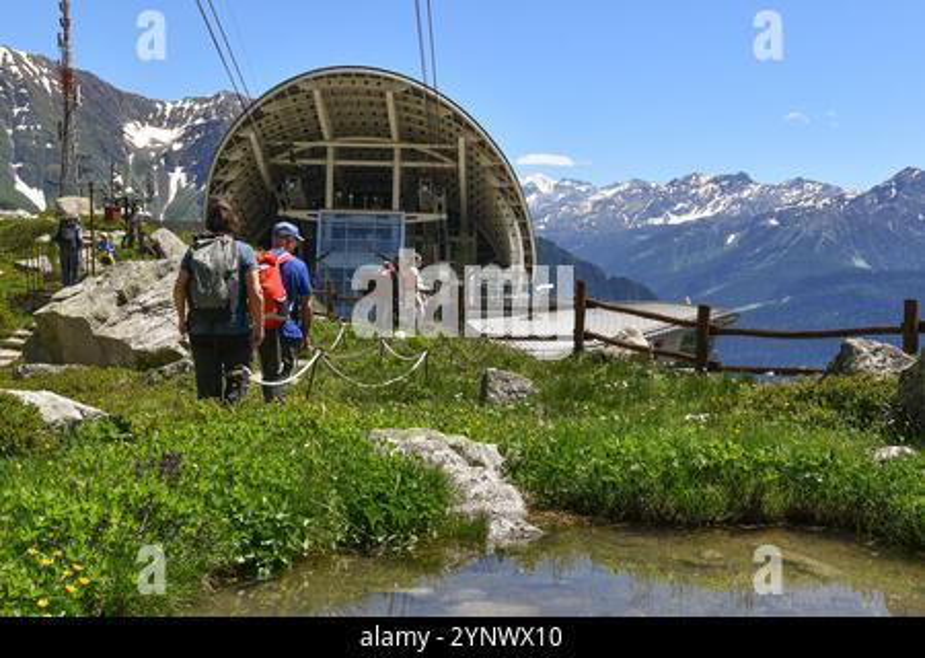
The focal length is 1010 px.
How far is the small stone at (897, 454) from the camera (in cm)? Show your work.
Endpoints: (872, 458), (915, 450)
Real span ≈ 40.1 cm
Span in the image = √((915 - 872)² + (458 - 450)²) = 44 px
Depth = focal length · real span / span in the image = 1010 · 40.1 / 44 = 920.5 cm
